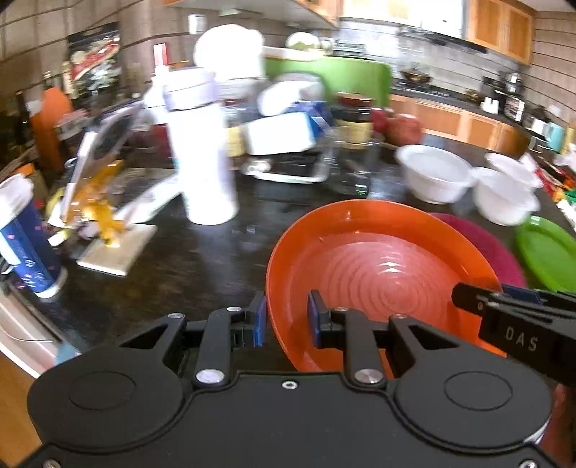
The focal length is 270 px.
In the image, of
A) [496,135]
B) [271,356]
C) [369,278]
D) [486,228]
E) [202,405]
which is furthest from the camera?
[496,135]

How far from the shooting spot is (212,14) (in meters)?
0.809

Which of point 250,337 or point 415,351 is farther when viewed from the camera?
point 250,337

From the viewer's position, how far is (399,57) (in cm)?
236.3

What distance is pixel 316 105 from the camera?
450 mm

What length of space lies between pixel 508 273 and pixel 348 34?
310.6 centimetres

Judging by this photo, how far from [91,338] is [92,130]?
0.203 meters

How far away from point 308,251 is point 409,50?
320.6 cm

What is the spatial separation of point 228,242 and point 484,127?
9.516 feet

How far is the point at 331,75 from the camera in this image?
614mm

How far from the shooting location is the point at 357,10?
75.23 inches

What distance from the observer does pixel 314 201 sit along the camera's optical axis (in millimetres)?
385

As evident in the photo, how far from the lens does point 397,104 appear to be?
2223mm

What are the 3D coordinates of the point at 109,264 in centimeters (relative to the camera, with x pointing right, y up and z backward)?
(-22.8, -3.8, -28.2)

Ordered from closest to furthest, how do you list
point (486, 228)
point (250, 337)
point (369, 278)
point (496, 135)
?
point (250, 337) → point (369, 278) → point (486, 228) → point (496, 135)

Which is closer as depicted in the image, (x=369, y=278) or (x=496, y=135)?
(x=369, y=278)

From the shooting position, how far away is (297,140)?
39.2cm

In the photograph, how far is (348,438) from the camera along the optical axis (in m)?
0.041

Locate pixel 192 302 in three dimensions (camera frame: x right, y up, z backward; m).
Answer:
(-0.100, -0.068, -0.253)

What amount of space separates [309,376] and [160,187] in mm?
376

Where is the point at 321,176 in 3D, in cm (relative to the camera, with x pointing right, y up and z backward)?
(4.6, 8.7, -40.1)

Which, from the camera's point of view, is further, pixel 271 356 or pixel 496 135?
pixel 496 135

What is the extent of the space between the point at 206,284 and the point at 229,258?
4.3cm
